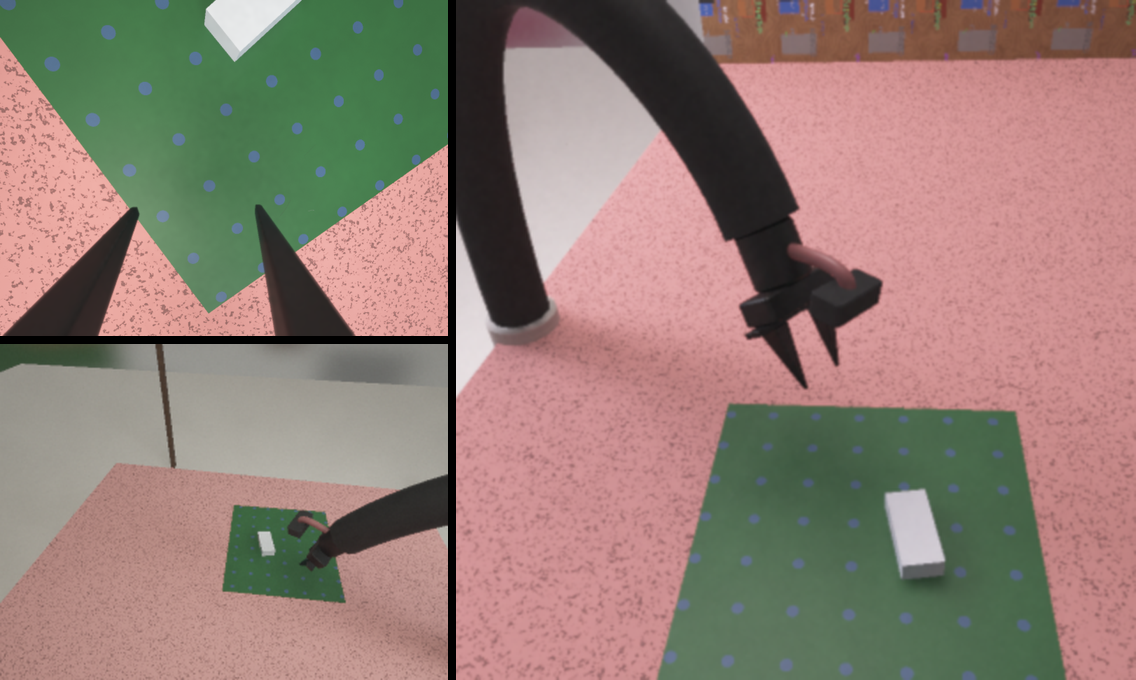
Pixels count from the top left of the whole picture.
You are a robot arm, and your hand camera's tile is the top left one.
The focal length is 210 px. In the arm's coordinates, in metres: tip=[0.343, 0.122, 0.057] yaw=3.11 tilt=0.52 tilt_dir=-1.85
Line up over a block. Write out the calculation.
Block: at (244, 21)
Spot straight below the gripper: (194, 177)
Offset right in the picture ~ 0.038 m
Offset up in the picture ~ 0.112 m
Picture right, in the arm's axes = (cos(yaw), sin(yaw)) = (cos(3.11), sin(3.11)) = (-1.000, 0.032)
Picture up, in the arm's axes = (-sin(yaw), cos(yaw)) = (-0.032, -1.000)
Move = offset right * picture right + offset up * picture up = 0.038 * (-1.000, 0.032) + 0.112 * (-0.032, -1.000) = (-0.042, -0.111) m
Goal = tip + move = (0.343, 0.122) + (-0.042, -0.111) = (0.301, 0.011) m
Distance to move = sqrt((-0.042)**2 + (-0.111)**2) = 0.119 m
Lined up already (within 0.02 m)? 0.119 >= 0.02, so no
